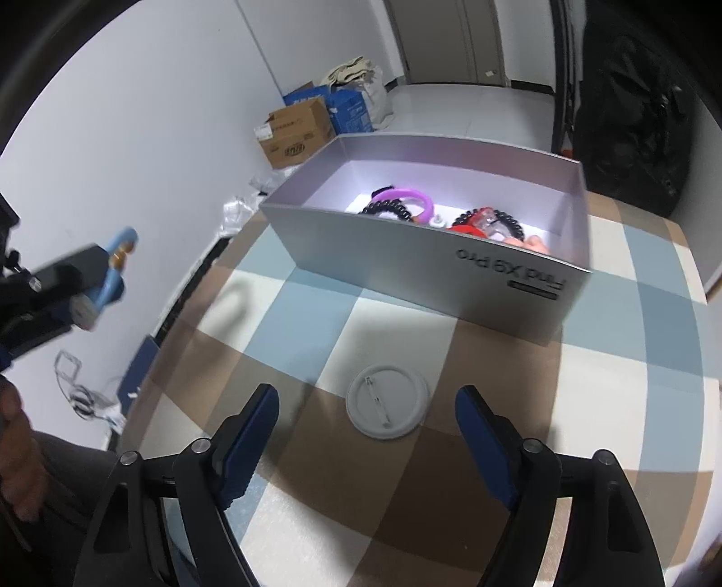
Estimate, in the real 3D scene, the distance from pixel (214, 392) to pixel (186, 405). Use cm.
~3.0 centimetres
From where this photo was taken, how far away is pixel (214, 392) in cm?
~16.6 centimetres
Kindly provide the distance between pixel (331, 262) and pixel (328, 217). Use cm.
~4.1 centimetres
